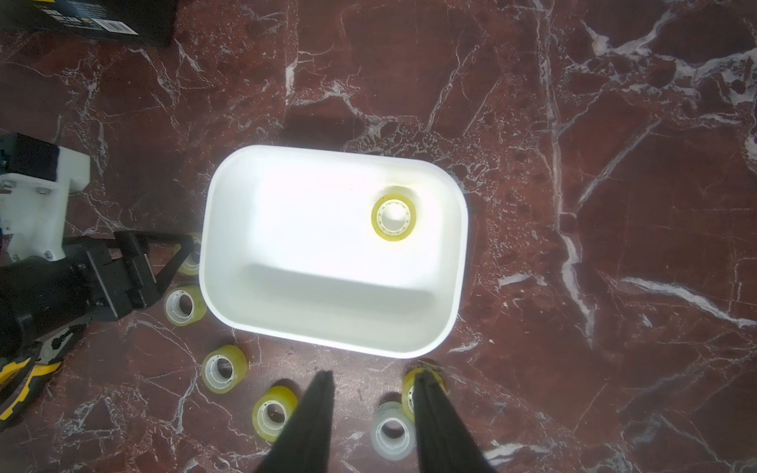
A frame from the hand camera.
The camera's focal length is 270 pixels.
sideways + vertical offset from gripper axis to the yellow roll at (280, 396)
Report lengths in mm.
105 millimeters left, 199 millimeters down
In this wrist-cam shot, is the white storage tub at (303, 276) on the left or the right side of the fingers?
left
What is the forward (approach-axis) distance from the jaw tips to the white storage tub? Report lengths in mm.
192 millimeters
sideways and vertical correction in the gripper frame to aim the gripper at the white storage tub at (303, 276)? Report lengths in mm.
82 millimeters left, 93 millimeters down
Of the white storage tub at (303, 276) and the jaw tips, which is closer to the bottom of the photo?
the jaw tips
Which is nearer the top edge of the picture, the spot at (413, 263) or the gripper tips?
the spot at (413, 263)
